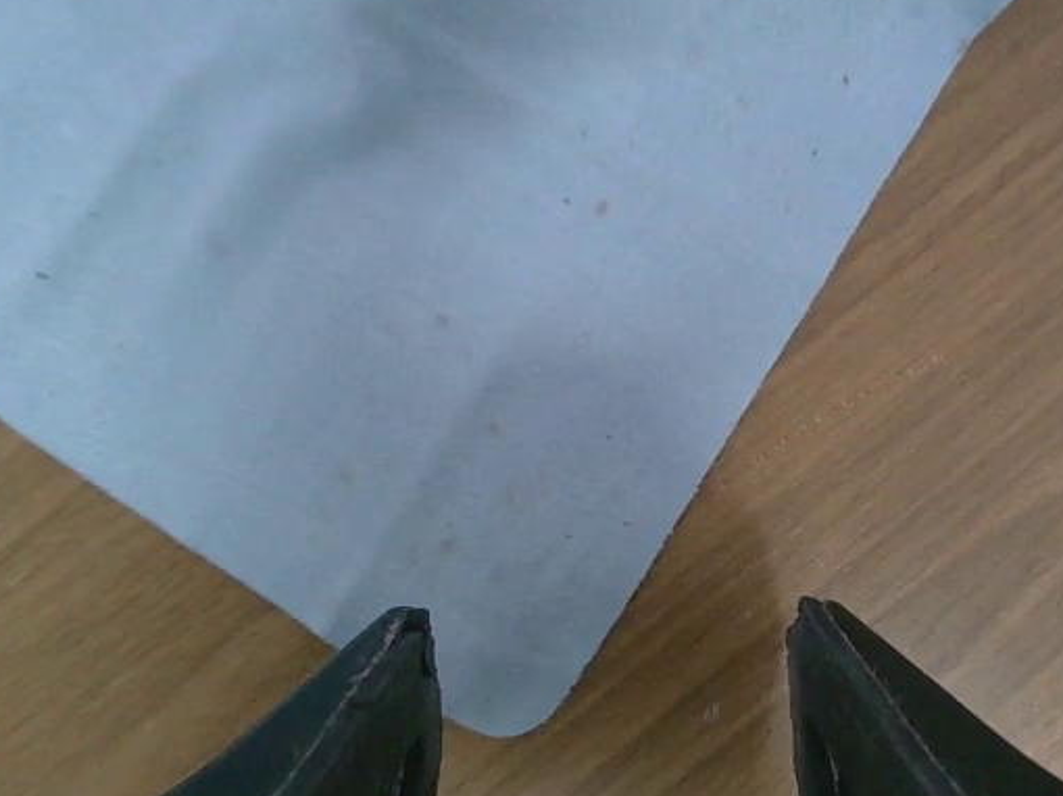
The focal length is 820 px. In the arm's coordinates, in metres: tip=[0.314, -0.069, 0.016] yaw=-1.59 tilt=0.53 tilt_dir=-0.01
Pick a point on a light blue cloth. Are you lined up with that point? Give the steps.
Light blue cloth: at (394, 213)
Spot straight below the gripper: (614, 634)
Offset right in the image ≈ -0.028 m
Offset up in the image ≈ 0.054 m
Image right, in the arm's axes = (cos(yaw), sin(yaw)) = (cos(-1.59), sin(-1.59)) = (-0.019, -1.000)
Image up, in the arm's axes = (-sin(yaw), cos(yaw)) = (1.000, -0.019)
Move = offset right · image right + offset up · image up = -0.028 · (-0.019, -1.000) + 0.054 · (1.000, -0.019) = (0.055, 0.027) m
Target = tip + move = (0.314, -0.069) + (0.055, 0.027) = (0.369, -0.042) m
Length of the move = √(0.055² + 0.027²) = 0.061 m
Lined up (within 0.02 m)? 0.061 ≥ 0.02, so no
